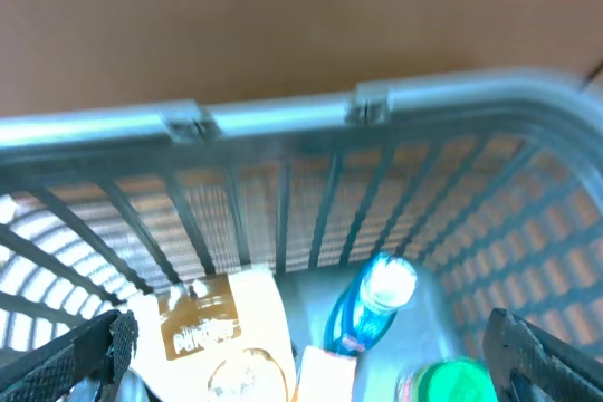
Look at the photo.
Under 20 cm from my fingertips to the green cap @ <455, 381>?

no

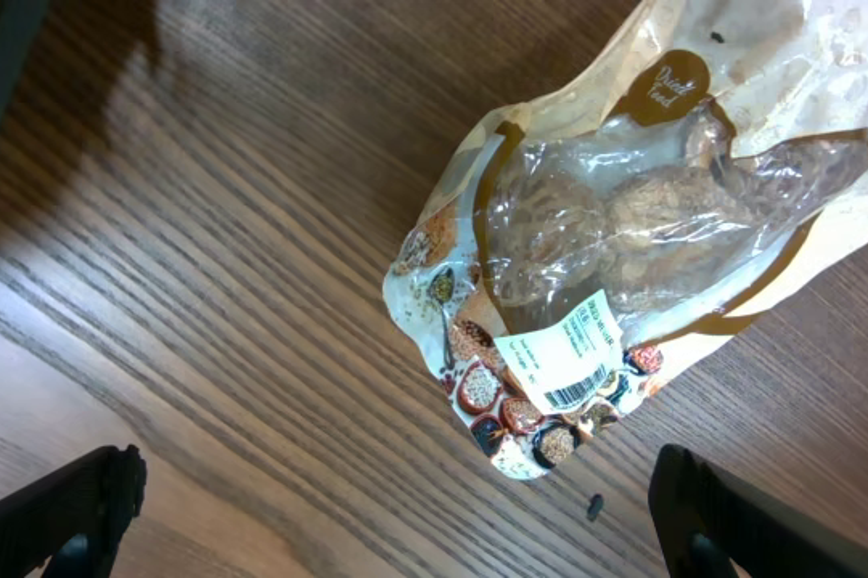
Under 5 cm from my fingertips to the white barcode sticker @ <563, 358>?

no

